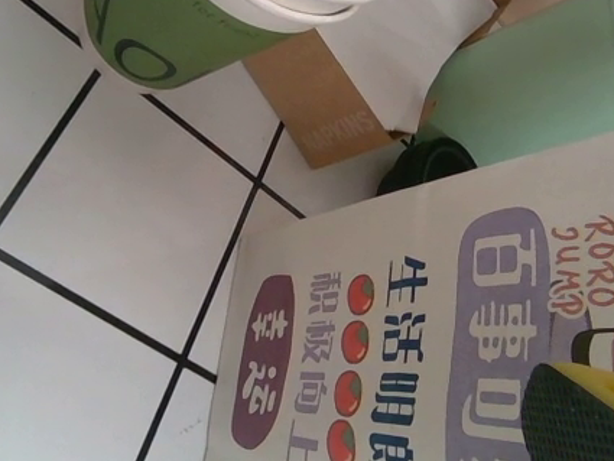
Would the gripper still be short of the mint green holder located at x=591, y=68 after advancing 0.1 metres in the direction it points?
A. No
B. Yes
B. Yes
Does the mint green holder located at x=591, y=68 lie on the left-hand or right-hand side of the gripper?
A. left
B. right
B. right
